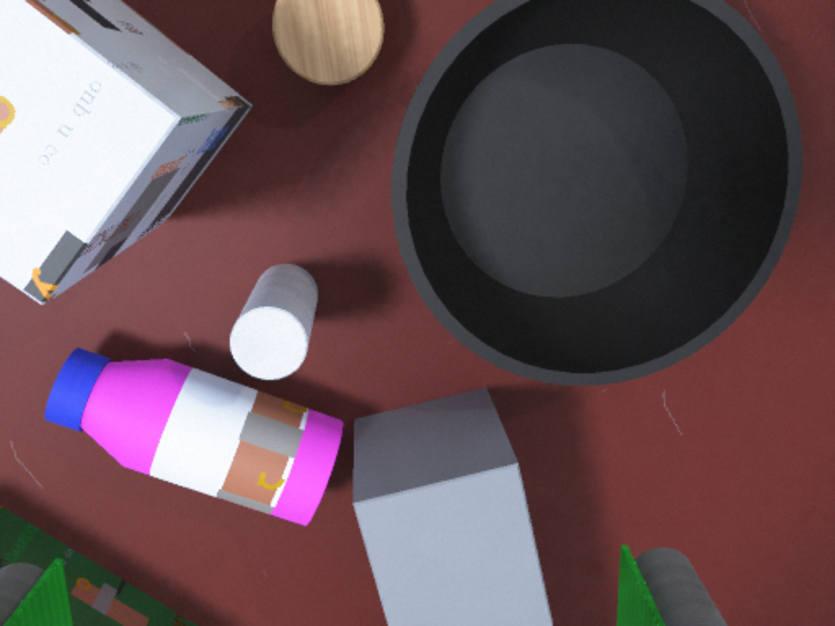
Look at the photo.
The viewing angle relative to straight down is 17°.
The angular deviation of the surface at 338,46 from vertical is 90°.
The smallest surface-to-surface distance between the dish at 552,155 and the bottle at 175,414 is 0.065 m.
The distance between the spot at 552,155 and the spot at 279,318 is 0.128 m.
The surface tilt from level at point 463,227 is 0°.
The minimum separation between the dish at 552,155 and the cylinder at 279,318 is 0.038 m.
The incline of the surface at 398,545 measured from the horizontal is 0°.
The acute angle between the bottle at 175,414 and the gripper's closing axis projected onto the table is 24°.
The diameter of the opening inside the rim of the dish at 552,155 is 0.132 m.
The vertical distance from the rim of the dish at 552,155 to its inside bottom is 0.047 m.
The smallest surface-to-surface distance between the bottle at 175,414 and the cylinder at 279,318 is 0.024 m.
